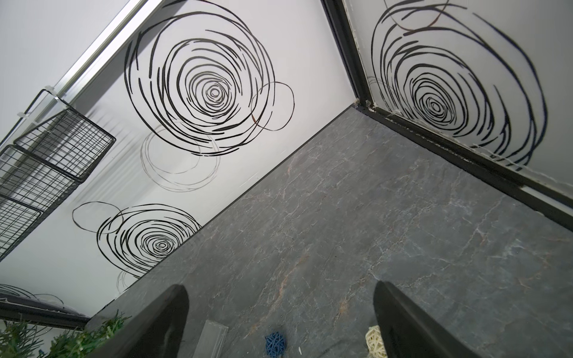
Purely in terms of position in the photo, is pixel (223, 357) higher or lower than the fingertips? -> In the photo, pixel (223, 357) appears lower than the fingertips.
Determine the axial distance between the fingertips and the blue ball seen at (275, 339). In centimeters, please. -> The blue ball seen at (275, 339) is 10.0 cm ahead.
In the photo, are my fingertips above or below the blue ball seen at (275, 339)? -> In the photo, the fingertips are above the blue ball seen at (275, 339).
